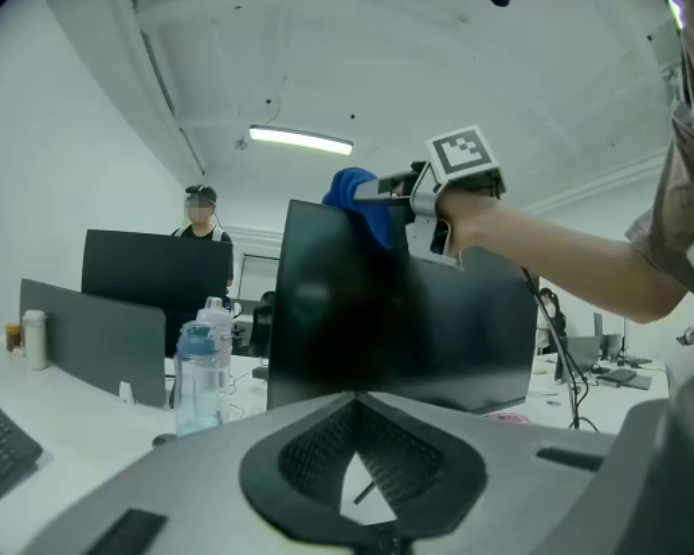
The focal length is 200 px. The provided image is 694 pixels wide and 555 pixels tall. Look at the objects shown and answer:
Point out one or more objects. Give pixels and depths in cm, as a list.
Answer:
- cloth [368,212]: 30.2 cm

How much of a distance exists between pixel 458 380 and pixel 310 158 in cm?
360.0

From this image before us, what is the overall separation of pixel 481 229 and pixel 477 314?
0.695ft

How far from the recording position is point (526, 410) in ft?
1.540

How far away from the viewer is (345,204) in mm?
308

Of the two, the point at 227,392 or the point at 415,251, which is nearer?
the point at 415,251

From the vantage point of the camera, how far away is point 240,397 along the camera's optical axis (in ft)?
1.639

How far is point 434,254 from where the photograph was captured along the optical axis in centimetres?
23.5

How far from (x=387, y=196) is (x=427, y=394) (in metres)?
0.334

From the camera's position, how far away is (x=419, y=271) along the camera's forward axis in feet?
1.067

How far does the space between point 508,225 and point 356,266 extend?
20.6cm

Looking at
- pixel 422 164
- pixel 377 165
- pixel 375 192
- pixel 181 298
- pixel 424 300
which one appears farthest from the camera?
pixel 377 165

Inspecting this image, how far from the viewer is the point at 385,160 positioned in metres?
2.998

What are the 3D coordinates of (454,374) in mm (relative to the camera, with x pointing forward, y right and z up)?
(324, 201, -180)

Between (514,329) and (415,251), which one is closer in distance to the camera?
(415,251)

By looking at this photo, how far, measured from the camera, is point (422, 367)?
31.0cm

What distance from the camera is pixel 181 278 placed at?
53.0 cm

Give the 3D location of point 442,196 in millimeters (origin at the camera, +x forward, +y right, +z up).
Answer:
(214, 109, 96)
